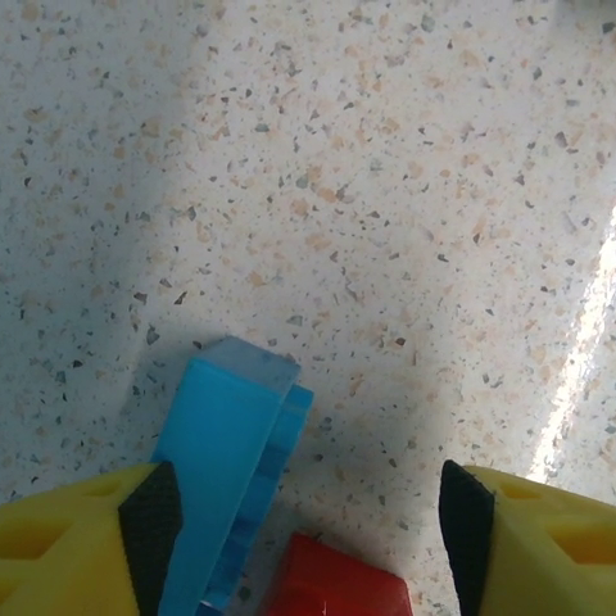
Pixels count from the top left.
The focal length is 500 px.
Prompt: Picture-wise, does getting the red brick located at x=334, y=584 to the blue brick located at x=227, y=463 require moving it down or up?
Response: Up.

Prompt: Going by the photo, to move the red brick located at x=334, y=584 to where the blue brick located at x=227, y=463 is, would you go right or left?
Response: Left.

